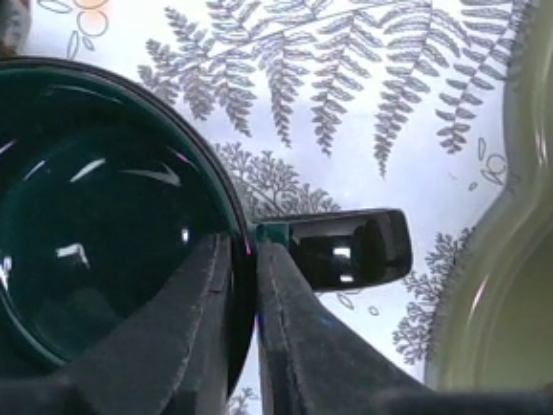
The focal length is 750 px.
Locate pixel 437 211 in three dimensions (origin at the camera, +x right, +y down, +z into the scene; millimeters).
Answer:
(49, 1, 234)

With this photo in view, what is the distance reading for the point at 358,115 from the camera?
0.233 metres

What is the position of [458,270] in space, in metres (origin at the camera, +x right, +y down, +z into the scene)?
(0.054, 0.019, 0.229)

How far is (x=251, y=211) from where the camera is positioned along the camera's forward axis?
0.767ft

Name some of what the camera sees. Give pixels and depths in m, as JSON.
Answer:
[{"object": "green mug", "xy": [18, 228], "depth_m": 0.187}]

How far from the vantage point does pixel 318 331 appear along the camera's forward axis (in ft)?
0.318

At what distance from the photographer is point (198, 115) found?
0.766ft

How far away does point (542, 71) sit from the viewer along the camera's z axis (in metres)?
0.218

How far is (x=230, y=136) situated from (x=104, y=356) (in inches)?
5.96

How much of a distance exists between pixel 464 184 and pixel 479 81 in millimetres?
32

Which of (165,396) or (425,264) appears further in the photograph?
(425,264)

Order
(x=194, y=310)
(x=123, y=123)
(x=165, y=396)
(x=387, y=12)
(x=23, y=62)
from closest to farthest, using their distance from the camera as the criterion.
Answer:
1. (x=165, y=396)
2. (x=194, y=310)
3. (x=23, y=62)
4. (x=123, y=123)
5. (x=387, y=12)

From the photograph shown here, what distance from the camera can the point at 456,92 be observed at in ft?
0.765

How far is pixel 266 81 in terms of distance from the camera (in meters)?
0.233

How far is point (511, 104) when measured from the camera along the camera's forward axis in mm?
228

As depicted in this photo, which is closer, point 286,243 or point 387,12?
point 286,243

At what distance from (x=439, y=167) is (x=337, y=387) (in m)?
0.164

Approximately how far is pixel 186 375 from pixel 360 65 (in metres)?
0.166
